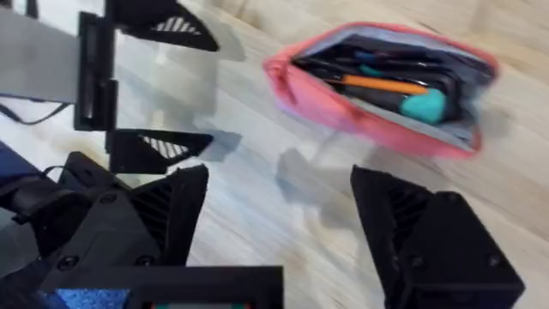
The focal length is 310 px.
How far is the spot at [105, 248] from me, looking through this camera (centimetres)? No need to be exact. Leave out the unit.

11

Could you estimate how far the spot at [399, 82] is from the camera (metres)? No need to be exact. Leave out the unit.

0.33

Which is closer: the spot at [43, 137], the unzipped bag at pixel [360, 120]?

unzipped bag at pixel [360, 120]

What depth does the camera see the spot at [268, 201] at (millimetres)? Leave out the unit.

414

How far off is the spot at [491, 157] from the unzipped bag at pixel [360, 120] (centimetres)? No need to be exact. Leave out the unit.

16

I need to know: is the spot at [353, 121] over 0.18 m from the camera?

yep

